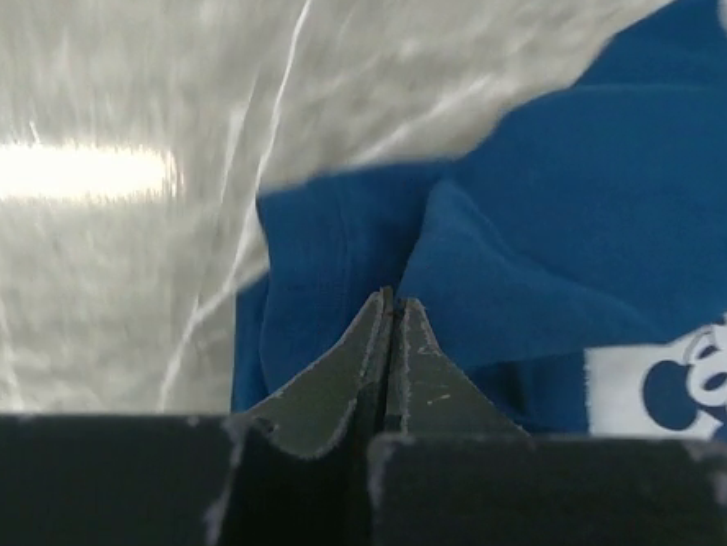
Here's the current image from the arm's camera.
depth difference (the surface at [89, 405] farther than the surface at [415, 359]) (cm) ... 12.1
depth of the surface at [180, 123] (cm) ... 22.7
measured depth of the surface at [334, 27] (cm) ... 24.0
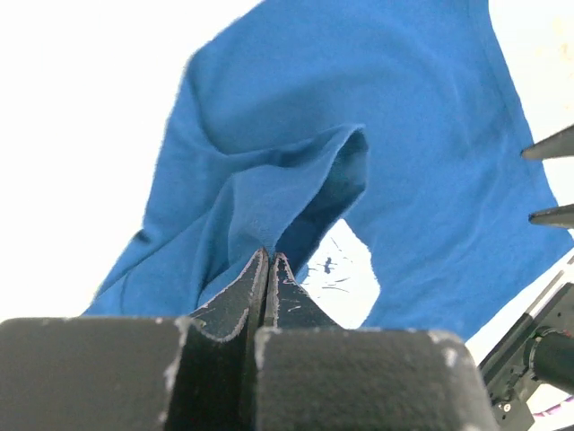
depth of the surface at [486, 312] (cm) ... 40.4
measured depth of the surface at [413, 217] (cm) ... 35.7
